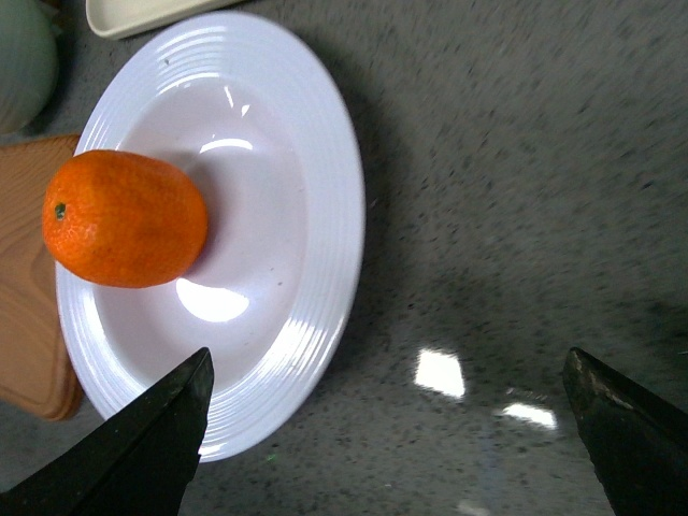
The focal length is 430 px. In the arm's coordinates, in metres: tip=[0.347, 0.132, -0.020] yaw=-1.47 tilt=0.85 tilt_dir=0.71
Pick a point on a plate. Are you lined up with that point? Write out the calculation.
Plate: pixel (226, 97)
Where the gripper would land if lowered straight down: (478, 344)
Gap right in the picture ≈ -0.118 m
Gap up in the picture ≈ 0.126 m
Picture right, in the arm's axes = (cos(yaw), sin(yaw)) = (cos(-1.47), sin(-1.47)) = (0.101, -0.995)
Picture up, in the arm's axes = (-sin(yaw), cos(yaw)) = (0.995, 0.101)
Move = gap right × picture right + gap up × picture up = -0.118 × (0.101, -0.995) + 0.126 × (0.995, 0.101) = (0.113, 0.130) m
New position = tip + move = (0.347, 0.132) + (0.113, 0.130) = (0.460, 0.262) m
Distance to move = √(0.113² + 0.130²) = 0.172 m
Lined up (within 0.02 m)? 0.172 ≥ 0.02, so no
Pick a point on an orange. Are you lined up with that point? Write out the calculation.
Orange: pixel (125, 215)
Where the gripper would land if lowered straight down: (478, 344)
Gap right in the picture ≈ -0.138 m
Gap up in the picture ≈ 0.055 m
Picture right, in the arm's axes = (cos(yaw), sin(yaw)) = (cos(-1.47), sin(-1.47)) = (0.101, -0.995)
Picture up, in the arm's axes = (-sin(yaw), cos(yaw)) = (0.995, 0.101)
Move = gap right × picture right + gap up × picture up = -0.138 × (0.101, -0.995) + 0.055 × (0.995, 0.101) = (0.041, 0.143) m
New position = tip + move = (0.347, 0.132) + (0.041, 0.143) = (0.388, 0.275) m
Distance to move = √(0.041² + 0.143²) = 0.149 m
Lined up (within 0.02 m)? 0.149 ≥ 0.02, so no
